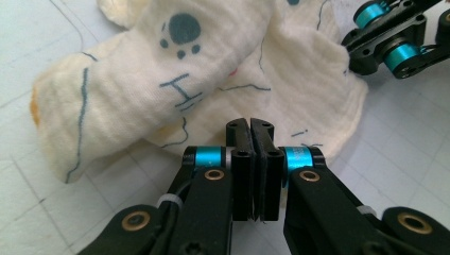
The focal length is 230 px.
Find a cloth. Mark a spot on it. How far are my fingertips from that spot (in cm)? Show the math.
Where the fingertips would meet: pixel (244, 142), depth ≈ 11.4 cm
Cloth: pixel (212, 62), depth ≈ 8.6 cm
Forward = object depth − fingertip depth = 8.6 − 11.4 = -2.8 cm
Right of the fingertips ≈ -1.4 cm
Down from the fingertips ≈ -3.2 cm
Straight-line distance = √(forward² + right² + down²) = √((-2.8)² + (-1.4)² + (-3.2)²) = 4.5 cm
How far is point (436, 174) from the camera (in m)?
0.125
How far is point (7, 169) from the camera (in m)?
0.102
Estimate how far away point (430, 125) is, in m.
0.140
